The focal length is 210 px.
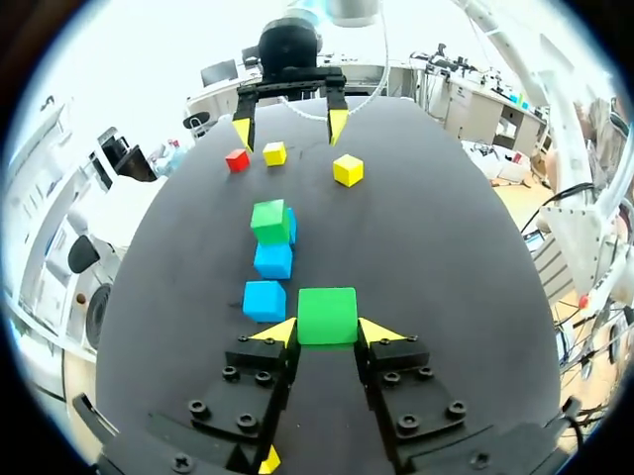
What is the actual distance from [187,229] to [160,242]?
0.060m

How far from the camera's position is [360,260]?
0.220 m

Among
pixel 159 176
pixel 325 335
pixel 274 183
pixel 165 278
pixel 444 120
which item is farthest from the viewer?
pixel 444 120

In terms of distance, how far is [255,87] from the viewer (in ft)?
0.640

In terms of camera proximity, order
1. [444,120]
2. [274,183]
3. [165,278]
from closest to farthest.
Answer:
[165,278], [274,183], [444,120]

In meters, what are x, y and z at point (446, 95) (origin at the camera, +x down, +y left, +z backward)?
(-1.494, -1.219, -1.471)

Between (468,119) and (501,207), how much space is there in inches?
68.87

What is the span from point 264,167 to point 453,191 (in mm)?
318

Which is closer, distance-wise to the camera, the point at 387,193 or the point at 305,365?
the point at 305,365

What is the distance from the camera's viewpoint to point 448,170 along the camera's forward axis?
30.5cm

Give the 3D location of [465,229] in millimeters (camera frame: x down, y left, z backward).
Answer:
(-17, -182, -231)

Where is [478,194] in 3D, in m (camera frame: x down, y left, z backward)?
(-0.077, -0.248, -0.267)

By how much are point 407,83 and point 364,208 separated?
284.2cm

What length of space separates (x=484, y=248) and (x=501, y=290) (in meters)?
0.060

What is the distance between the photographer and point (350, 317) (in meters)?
0.103

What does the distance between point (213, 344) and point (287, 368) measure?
0.499 ft

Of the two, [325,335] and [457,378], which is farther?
[457,378]

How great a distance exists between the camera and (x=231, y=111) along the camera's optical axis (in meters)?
2.558

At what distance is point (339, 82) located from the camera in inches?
7.71

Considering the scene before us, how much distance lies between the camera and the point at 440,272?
0.659 ft

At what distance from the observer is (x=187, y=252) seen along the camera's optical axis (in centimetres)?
24.7

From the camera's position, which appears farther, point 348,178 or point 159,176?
point 159,176

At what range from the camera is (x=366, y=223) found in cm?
24.9
